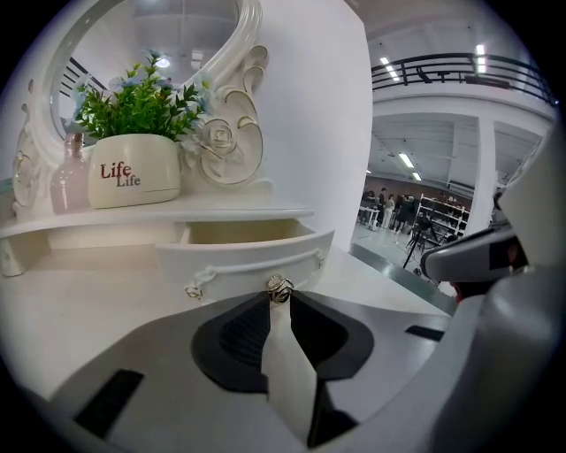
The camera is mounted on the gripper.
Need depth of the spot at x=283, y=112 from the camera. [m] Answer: about 0.258 metres
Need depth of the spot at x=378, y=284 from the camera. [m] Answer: about 0.174 metres
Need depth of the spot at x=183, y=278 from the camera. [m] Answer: about 0.086 metres
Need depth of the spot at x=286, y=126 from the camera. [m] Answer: about 0.275 metres
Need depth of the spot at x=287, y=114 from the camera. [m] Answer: about 0.264 metres
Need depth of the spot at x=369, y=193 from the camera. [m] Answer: about 4.222 metres
